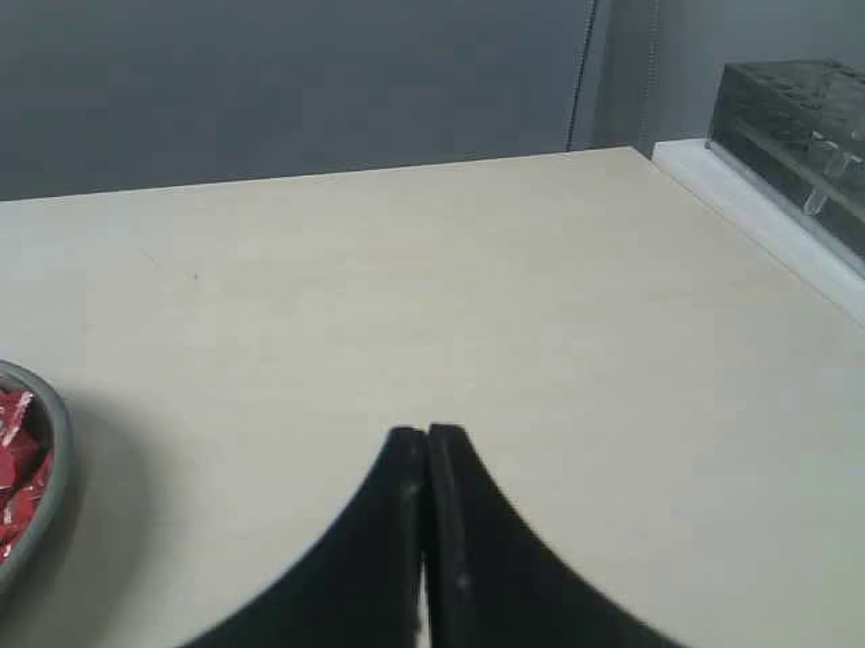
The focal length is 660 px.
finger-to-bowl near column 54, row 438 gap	27.3 cm
